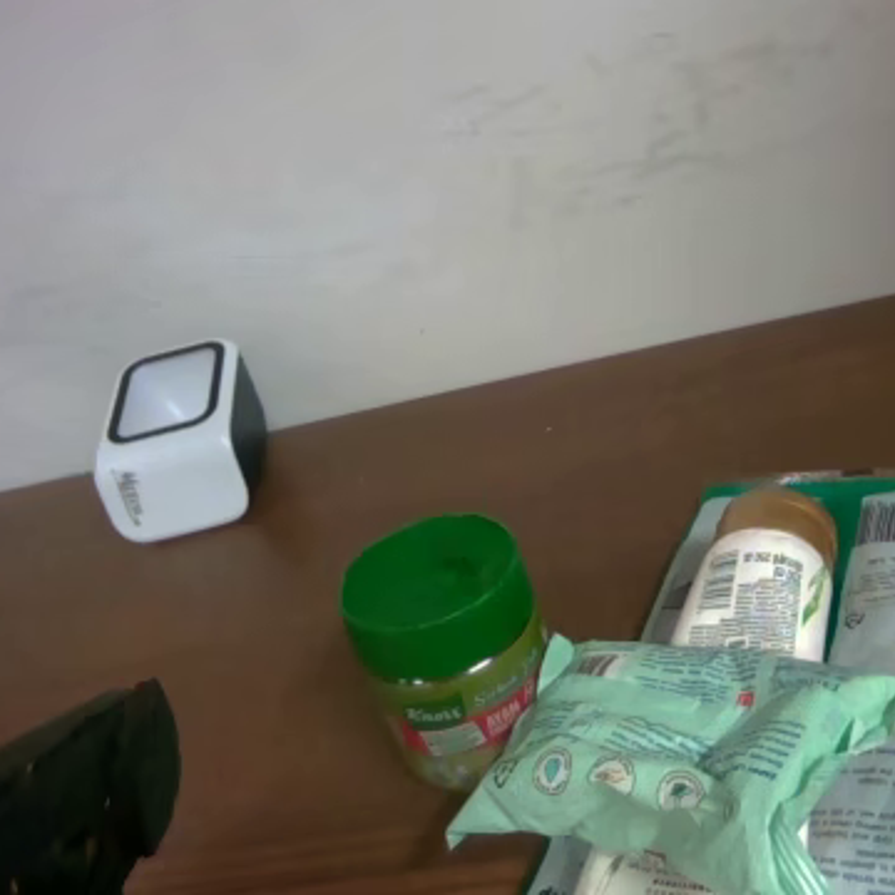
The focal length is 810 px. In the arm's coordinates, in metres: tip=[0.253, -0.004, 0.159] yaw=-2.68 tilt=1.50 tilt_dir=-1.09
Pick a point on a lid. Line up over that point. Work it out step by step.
Lid: at (438, 595)
Going straight down, the gripper lands: below the picture
Gap right in the picture ≈ -0.059 m
Gap up in the picture ≈ 0.146 m
Picture right, in the arm's axes = (cos(yaw), sin(yaw)) = (cos(-2.68), sin(-2.68)) = (-0.895, -0.445)
Picture up, in the arm's axes = (-sin(yaw), cos(yaw)) = (0.445, -0.895)
Move = gap right × picture right + gap up × picture up = -0.059 × (-0.895, -0.445) + 0.146 × (0.445, -0.895) = (0.118, -0.104) m
New position = tip + move = (0.253, -0.004) + (0.118, -0.104) = (0.371, -0.108) m
Distance to move = √(0.118² + (-0.104)²) = 0.157 m
Lined up to begin with (within 0.02 m)? 0.157 ≥ 0.02, so no
